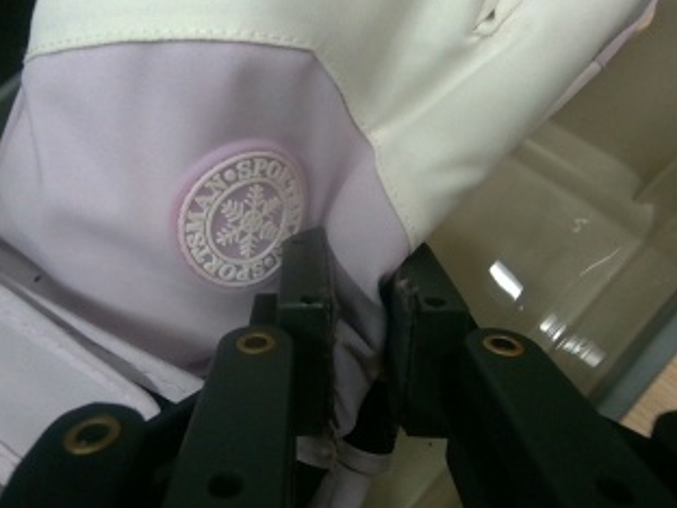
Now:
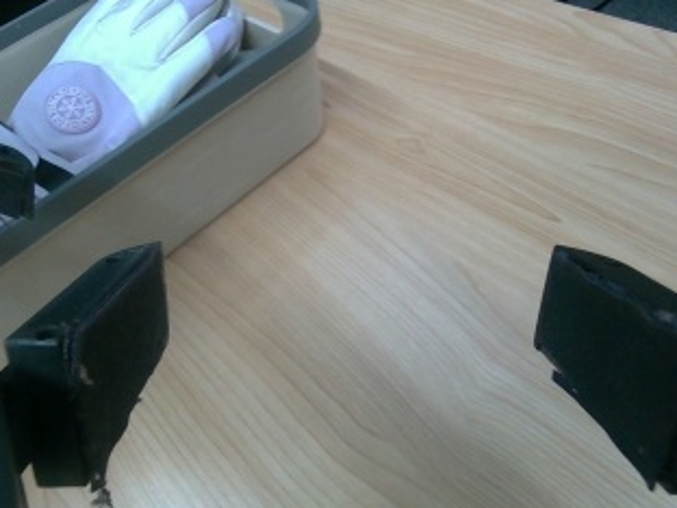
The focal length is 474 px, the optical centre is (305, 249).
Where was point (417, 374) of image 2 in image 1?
out of view
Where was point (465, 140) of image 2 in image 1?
out of view
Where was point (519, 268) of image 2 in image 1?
out of view
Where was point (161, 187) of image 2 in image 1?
hidden
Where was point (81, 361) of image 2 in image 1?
on the gripper
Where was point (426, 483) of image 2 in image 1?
out of view
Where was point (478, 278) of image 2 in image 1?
out of view
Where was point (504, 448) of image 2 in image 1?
out of view
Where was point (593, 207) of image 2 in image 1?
out of view
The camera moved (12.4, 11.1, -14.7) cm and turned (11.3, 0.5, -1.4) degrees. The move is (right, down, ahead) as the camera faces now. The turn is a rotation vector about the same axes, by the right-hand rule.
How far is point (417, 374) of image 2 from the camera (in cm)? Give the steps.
Same point in image 1: out of view, so can't triangulate
Estimated depth ≈ 22.5 cm
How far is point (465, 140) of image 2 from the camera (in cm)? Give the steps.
Same point in image 1: out of view, so can't triangulate
Estimated depth ≈ 30.5 cm
